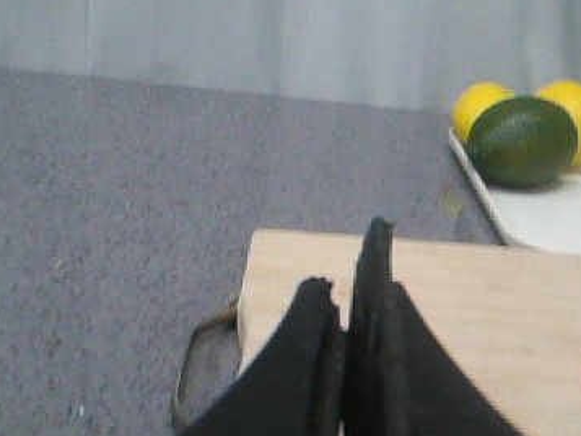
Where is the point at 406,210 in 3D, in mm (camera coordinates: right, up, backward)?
(76, 5, -522)

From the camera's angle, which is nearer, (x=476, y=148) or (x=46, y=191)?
(x=46, y=191)

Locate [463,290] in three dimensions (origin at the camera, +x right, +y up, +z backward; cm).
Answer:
(8.3, -3.5, -38.3)

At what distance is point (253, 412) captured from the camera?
0.083 meters

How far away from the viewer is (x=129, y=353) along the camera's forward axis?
34.4cm

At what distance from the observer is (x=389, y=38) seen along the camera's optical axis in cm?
75.9

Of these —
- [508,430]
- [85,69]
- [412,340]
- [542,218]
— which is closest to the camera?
[508,430]

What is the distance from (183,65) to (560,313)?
504 millimetres

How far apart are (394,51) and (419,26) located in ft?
0.109

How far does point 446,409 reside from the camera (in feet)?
0.275

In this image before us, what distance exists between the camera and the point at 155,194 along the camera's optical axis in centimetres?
51.7

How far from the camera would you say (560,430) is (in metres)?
0.287

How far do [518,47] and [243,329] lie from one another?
52.8 centimetres

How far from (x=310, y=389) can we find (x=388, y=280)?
0.036m

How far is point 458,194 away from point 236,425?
49.8 centimetres

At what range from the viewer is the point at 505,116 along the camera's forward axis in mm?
552

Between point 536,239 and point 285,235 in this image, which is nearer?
point 285,235

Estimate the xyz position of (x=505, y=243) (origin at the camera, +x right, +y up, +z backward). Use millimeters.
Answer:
(127, -15, -468)

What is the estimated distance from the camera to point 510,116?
550 millimetres

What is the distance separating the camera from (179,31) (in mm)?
760

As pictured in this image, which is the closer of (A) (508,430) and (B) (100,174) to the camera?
(A) (508,430)

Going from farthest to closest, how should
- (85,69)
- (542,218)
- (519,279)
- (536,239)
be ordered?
(85,69)
(542,218)
(536,239)
(519,279)

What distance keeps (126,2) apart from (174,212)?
33.7 cm
